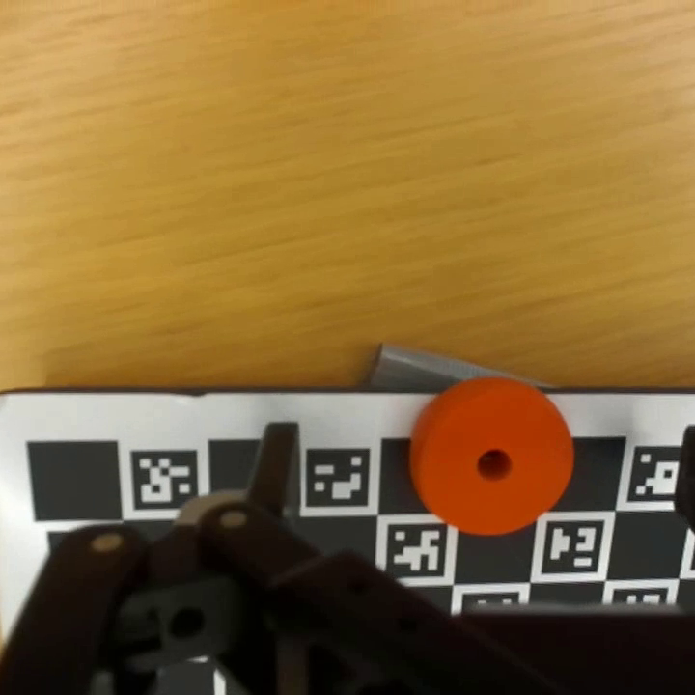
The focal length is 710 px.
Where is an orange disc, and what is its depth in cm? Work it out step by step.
Location: (467, 444)
Edges: (409, 457), (573, 457)
Span in the image = 573 − 409 = 164 px
Physical span ≈ 3.8 cm
Distance from the camera = focal length × physical span / span in the image = 710 × 3.8 / 164 = 16.5 cm
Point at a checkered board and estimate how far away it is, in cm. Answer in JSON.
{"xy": [568, 550], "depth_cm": 18.1}
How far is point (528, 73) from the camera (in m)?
0.172
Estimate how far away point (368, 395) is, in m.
0.165
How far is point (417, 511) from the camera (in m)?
0.174
